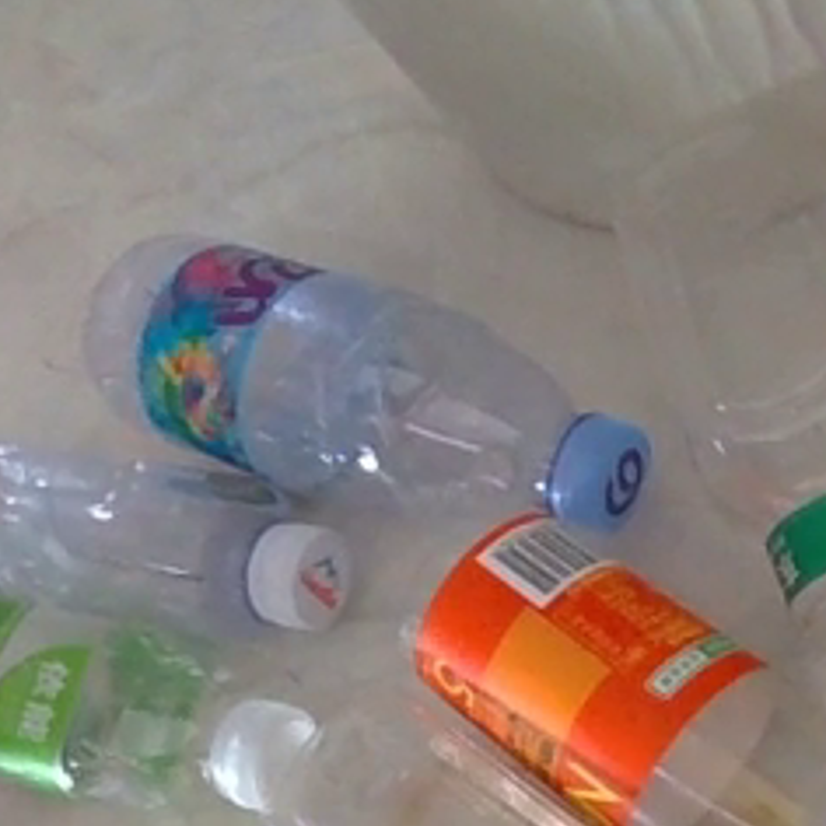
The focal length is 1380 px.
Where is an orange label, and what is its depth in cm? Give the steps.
Pixel: (603, 666)
Opposite edges: (504, 748), (639, 574)
Size in pixels = √((639 − 504)² + (748 − 574)²) = 220 px
Actual size ≈ 5.6 cm
Distance from the camera = focal length × actual size / size in pixels = 1380 × 5.6 / 220 = 35.1 cm
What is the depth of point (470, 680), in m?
0.354
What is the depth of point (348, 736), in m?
0.409
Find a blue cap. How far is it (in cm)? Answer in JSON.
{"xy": [600, 470], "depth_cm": 37.2}
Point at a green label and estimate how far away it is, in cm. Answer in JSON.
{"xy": [54, 698], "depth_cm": 42.4}
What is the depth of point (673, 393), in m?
0.364
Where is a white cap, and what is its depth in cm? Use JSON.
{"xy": [299, 575], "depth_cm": 41.6}
